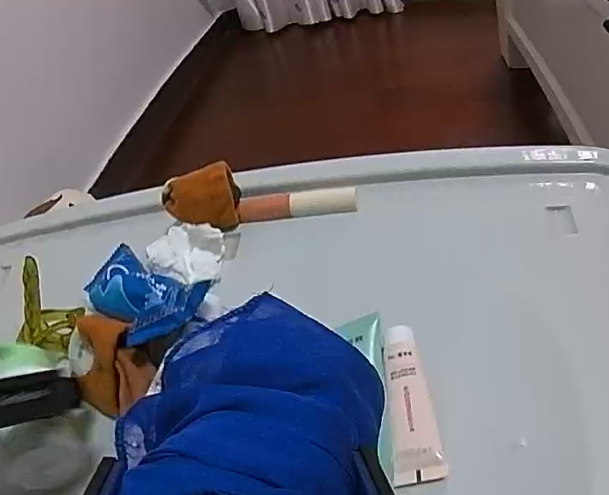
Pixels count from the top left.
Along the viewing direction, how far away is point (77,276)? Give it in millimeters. 385
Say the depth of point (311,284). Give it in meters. 0.317
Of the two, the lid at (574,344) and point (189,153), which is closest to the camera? lid at (574,344)
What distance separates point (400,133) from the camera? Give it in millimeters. 1155
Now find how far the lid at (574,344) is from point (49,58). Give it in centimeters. 108.8
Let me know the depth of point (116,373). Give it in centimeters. 27.2
